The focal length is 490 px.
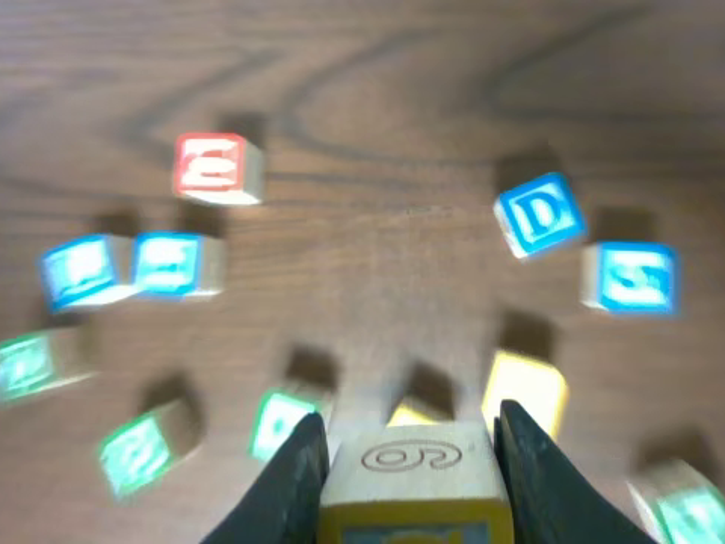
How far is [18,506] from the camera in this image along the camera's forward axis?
0.300 m

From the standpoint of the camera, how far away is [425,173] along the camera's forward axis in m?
0.262

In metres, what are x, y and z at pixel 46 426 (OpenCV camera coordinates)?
(-0.184, 0.090, 0.299)

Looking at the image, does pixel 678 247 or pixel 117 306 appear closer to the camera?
pixel 678 247

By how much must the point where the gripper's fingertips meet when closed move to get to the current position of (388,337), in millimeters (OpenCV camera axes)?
(8, 1, 167)

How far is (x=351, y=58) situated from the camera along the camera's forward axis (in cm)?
27.4

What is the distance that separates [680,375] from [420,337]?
0.131 metres

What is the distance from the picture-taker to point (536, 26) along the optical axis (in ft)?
0.835

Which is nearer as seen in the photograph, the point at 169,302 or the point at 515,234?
the point at 515,234

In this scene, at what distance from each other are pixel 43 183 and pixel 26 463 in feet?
0.543

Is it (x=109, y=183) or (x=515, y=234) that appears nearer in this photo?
(x=515, y=234)

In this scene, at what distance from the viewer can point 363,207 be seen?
0.879 feet

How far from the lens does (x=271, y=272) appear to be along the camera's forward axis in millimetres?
277

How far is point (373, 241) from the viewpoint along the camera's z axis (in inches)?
10.47

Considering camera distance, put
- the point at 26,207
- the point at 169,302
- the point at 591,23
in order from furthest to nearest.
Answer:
1. the point at 26,207
2. the point at 169,302
3. the point at 591,23

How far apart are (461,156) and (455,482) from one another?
0.211 m

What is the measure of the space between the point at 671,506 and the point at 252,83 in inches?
11.81

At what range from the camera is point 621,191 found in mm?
242

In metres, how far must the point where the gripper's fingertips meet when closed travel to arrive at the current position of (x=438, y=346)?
0.165

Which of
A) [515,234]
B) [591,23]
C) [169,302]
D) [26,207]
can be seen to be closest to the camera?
[515,234]

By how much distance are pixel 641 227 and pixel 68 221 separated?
0.323m

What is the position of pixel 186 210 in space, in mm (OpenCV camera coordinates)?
(-100, -35, 288)

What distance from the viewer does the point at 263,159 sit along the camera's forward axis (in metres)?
0.279

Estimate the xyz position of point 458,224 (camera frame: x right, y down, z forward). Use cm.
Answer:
(5.1, -2.5, 25.7)

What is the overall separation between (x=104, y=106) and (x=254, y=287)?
145 millimetres

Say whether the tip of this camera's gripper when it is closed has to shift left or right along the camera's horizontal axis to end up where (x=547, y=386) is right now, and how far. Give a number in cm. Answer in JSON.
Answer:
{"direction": "right", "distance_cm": 7.7}

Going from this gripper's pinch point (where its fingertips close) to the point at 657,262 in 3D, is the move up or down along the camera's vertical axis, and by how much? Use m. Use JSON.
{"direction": "up", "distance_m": 0.039}
